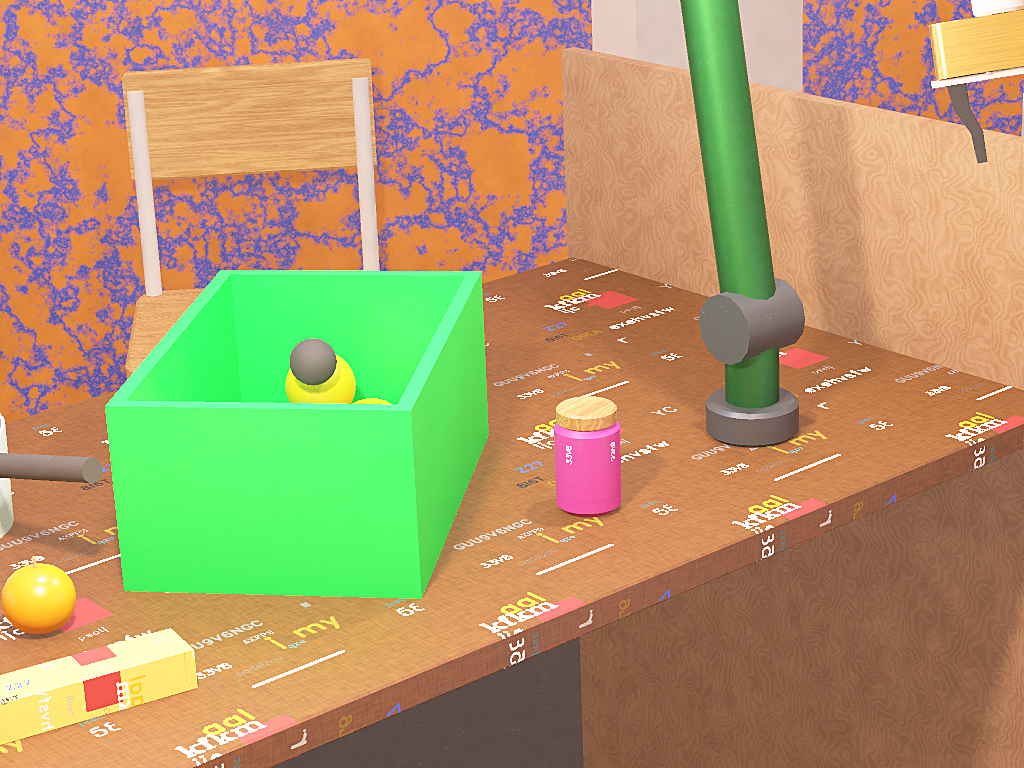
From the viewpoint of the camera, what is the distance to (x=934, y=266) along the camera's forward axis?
2.452 m

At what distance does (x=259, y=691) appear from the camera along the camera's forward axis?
184.1 cm

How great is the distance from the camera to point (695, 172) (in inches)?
106.02

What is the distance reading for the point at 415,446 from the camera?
1.952m

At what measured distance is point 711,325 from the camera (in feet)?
7.454

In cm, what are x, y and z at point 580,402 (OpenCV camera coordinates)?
(6.2, 1.7, 213.6)

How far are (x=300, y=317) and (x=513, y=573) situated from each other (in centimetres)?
41.9

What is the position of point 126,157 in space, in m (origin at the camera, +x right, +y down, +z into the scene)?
(-0.706, -0.415, 4.315)

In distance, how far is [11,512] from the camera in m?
2.170

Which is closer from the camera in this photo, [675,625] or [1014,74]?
[1014,74]

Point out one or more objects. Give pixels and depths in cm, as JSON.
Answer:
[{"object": "ball", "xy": [313, 361], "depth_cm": 217.8}]

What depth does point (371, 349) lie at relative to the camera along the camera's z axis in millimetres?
2313

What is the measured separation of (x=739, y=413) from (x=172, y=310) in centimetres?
191.7

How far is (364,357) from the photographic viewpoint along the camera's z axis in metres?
2.317

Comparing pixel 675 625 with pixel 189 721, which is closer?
pixel 189 721

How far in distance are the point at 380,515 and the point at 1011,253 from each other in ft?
2.529

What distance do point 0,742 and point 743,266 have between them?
2.812 ft

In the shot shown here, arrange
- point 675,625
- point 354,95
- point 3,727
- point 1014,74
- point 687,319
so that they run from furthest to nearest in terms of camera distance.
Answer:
point 354,95 → point 675,625 → point 687,319 → point 1014,74 → point 3,727
